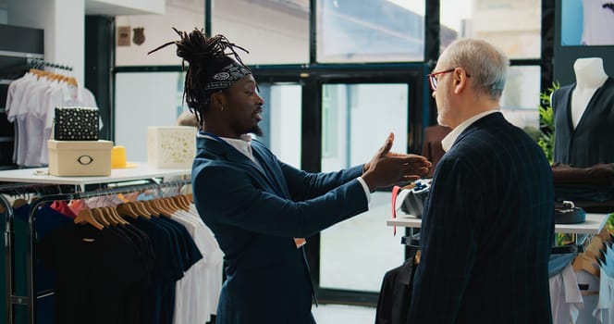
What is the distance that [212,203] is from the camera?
2.25 meters

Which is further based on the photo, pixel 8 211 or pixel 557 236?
pixel 557 236

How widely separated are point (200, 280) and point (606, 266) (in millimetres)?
2314

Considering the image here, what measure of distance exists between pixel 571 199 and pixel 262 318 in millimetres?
1728

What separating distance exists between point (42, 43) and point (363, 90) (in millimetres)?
2841

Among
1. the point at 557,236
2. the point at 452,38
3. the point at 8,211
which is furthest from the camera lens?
the point at 452,38

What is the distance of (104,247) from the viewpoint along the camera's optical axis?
3.84 metres

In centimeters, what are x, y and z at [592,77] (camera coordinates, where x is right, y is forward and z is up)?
(180, 474, 53)

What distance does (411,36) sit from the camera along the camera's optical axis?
20.8 feet

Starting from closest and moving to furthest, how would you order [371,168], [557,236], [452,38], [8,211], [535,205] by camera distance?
[535,205] < [371,168] < [8,211] < [557,236] < [452,38]

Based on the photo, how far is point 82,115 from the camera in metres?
4.04

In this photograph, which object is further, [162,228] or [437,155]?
[437,155]

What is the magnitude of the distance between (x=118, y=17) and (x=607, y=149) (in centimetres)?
480

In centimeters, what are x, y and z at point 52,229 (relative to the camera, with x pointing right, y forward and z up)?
(-134, 396, -35)

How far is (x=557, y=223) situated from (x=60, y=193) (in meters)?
2.90

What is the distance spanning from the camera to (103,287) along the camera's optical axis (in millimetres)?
3848

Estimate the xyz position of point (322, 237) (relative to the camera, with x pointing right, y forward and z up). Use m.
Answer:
(0.14, 6.74, -0.67)

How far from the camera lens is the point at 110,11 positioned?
714cm

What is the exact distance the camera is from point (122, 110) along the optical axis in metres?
7.52

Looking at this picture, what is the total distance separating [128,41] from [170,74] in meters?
0.54

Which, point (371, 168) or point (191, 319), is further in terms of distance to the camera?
point (191, 319)

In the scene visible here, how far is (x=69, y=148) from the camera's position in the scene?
12.7 ft

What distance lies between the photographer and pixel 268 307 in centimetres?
238
